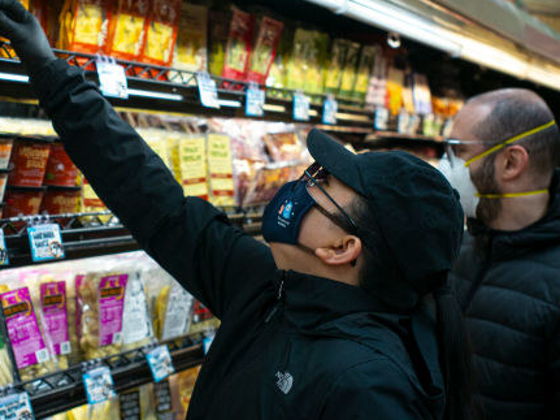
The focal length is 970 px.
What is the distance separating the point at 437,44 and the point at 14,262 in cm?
236

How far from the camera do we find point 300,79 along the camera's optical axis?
3.49 m

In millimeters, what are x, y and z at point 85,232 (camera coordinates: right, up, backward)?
(-474, -54, -2313)

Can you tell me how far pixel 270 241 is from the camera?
1.69m

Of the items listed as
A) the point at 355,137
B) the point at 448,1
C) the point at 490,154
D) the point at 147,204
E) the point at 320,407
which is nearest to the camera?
the point at 320,407

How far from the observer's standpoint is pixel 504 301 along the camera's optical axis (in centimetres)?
244

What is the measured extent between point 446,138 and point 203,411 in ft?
4.82

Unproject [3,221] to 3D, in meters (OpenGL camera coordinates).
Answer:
(-0.62, -0.03, -2.12)

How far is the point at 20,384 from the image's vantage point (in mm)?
2297

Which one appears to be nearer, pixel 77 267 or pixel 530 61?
pixel 77 267

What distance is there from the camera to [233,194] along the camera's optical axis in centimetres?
317

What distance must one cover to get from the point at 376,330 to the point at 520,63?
3.65 meters

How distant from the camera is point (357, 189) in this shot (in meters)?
1.62

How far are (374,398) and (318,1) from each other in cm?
169

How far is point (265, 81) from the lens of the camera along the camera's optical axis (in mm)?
3269

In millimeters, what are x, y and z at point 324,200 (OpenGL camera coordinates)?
(72, 15, -1640)

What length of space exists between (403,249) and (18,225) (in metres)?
0.99

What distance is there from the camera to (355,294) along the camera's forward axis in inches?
64.4

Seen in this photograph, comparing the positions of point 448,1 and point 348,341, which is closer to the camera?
point 348,341

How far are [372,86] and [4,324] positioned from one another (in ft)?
7.18

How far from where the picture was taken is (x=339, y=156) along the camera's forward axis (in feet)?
5.41

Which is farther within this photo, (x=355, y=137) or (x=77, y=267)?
(x=355, y=137)

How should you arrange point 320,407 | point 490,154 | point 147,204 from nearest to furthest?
point 320,407 < point 147,204 < point 490,154
